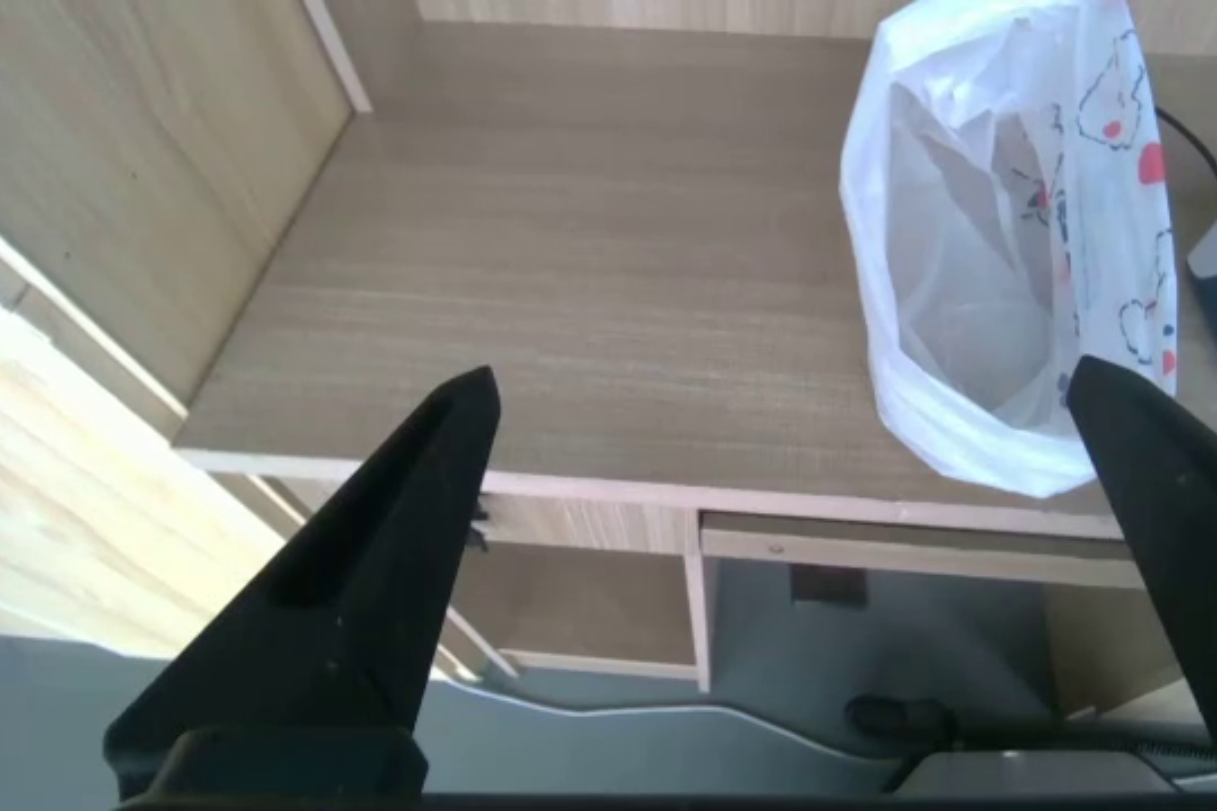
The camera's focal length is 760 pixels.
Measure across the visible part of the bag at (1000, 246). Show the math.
True size ≈ 16.5 cm
Opposite edges: (856, 264), (1167, 226)
Apparent size = sqrt((1167 - 856)^2 + (264 - 226)^2) = 313 px
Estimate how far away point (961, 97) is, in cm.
56.9
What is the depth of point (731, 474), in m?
0.433
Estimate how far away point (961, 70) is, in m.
0.542
